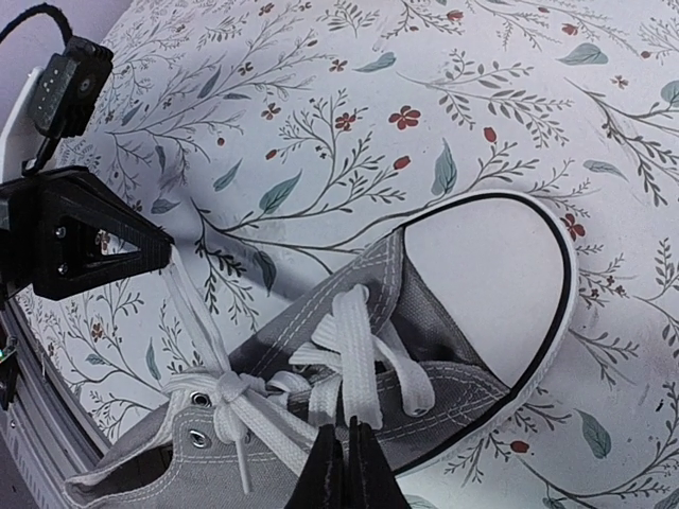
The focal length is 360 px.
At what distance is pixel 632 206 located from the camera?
5.24 inches

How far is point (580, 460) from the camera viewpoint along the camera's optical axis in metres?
0.114

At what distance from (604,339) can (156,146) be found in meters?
0.329

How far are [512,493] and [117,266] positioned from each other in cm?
22.3

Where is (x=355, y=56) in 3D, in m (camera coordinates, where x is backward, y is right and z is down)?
(-0.215, 0.010, -0.129)

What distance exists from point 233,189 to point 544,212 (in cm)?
17.6

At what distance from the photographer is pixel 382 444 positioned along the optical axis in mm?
110

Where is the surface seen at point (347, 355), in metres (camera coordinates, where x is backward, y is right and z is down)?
(-0.102, 0.002, 0.030)

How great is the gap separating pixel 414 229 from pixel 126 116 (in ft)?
1.080

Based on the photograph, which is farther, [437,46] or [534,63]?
[437,46]

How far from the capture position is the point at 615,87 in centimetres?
14.8

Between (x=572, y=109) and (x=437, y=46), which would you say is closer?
(x=572, y=109)

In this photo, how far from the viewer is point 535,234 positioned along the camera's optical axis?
0.363 feet

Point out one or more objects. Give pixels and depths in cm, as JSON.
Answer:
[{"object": "small knot", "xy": [228, 392], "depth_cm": 10.8}]

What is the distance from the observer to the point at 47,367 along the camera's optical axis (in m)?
0.261

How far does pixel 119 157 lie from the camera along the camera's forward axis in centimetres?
28.8

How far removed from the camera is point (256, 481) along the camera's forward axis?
4.53 inches

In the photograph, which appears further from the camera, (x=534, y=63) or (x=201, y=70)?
(x=201, y=70)
